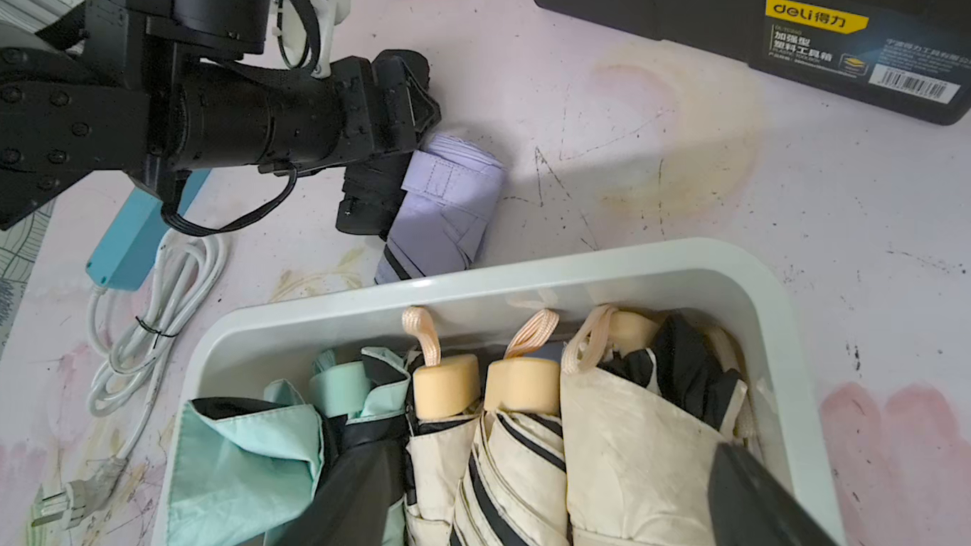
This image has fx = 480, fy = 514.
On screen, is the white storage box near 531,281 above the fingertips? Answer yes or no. Yes.
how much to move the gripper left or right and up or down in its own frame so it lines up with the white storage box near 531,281 Left 0.6 centimetres; down 3.1 centimetres.
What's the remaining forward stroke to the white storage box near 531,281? 10.6 centimetres.
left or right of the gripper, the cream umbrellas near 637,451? Right.
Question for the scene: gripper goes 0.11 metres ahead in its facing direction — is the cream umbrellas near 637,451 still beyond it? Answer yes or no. No.
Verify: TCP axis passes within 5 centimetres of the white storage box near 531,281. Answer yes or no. Yes.
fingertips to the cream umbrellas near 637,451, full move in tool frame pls Right 3.6 centimetres; down 7.6 centimetres; forward 6.5 centimetres.
